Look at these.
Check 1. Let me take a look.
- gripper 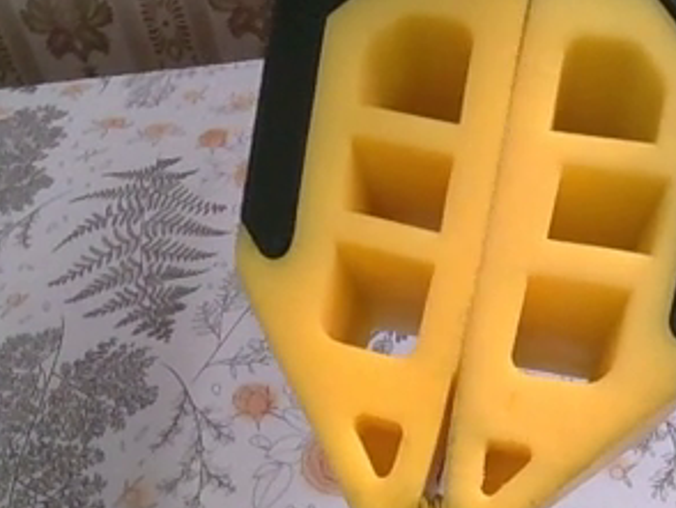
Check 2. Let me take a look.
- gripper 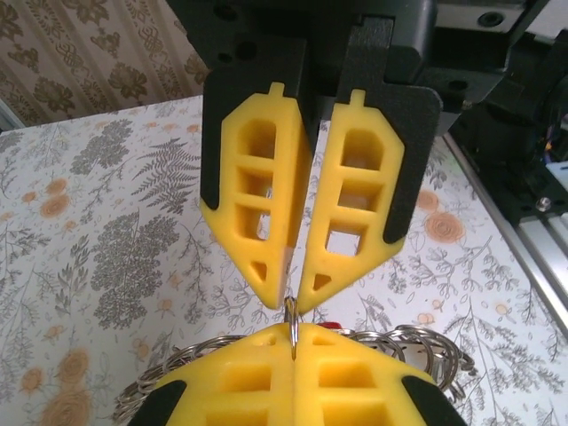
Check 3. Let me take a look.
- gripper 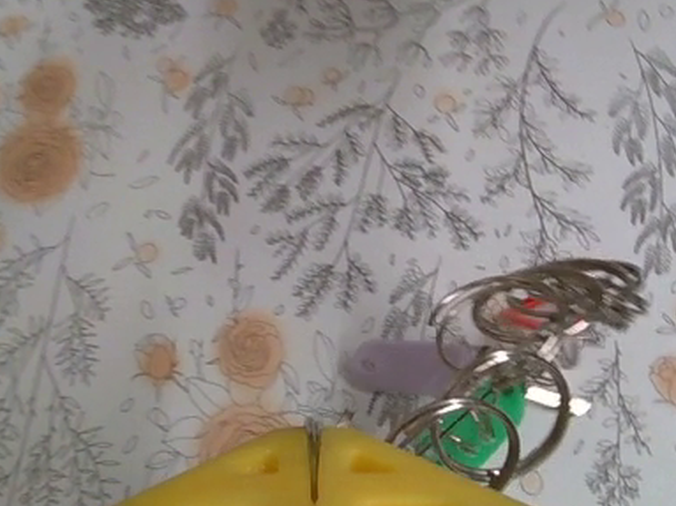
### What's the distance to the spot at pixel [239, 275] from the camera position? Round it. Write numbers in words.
Twenty-nine centimetres

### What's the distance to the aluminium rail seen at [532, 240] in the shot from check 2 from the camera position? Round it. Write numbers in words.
Thirty-four centimetres

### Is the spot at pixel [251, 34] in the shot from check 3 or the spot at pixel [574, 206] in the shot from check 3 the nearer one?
The spot at pixel [574, 206] in the shot from check 3

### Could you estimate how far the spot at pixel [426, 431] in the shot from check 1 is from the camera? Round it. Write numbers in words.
Nine centimetres

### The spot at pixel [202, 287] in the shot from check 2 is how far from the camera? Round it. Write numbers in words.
Thirty-six centimetres

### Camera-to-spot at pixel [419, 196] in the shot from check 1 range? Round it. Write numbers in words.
Ten centimetres

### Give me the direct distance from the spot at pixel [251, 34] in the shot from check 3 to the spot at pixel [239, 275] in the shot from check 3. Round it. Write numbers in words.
Thirteen centimetres

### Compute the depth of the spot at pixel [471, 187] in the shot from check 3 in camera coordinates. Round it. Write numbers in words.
Thirty centimetres

